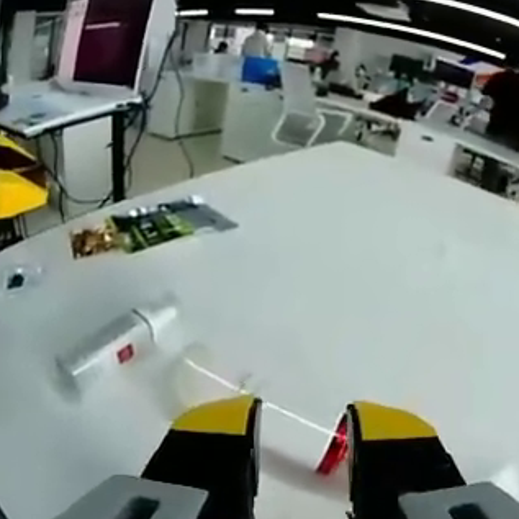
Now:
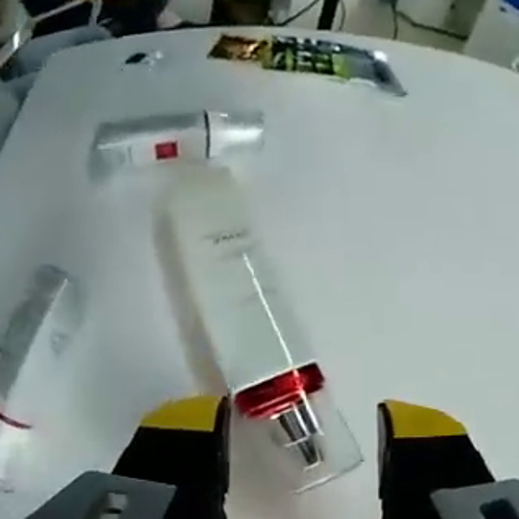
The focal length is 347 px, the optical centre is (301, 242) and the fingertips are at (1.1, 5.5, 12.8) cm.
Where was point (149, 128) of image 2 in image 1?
[105, 341]
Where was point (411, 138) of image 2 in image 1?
[268, 256]
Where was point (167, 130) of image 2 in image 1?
[118, 337]
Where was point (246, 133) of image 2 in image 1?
[169, 313]
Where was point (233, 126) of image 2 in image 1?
[159, 313]
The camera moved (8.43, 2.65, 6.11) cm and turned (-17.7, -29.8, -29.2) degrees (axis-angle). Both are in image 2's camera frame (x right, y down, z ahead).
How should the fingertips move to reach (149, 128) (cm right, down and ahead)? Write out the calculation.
Match in image 1: (105, 341)
Lens distortion: too large to triangulate
Depth by eye ~ 21.0 cm
Right of the camera ~ -10.3 cm
Down from the camera ~ -7.8 cm
From the fingertips = (right, down, depth) - fingertips = (-10.3, -7.8, 21.0) - (1.1, 5.5, 12.8) = (-11.4, -13.3, 8.2) cm
Between the fingers? no
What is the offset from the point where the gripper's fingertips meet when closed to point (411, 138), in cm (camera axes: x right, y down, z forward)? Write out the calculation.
Match in image 1: (268, 256)
Lens distortion: too large to triangulate
Depth by eye ~ 30.4 cm
Right of the camera ~ 10.3 cm
Down from the camera ~ -9.8 cm
From the fingertips = (right, down, depth) - fingertips = (10.3, -9.8, 30.4) - (1.1, 5.5, 12.8) = (9.2, -15.3, 17.6) cm
Between the fingers? no
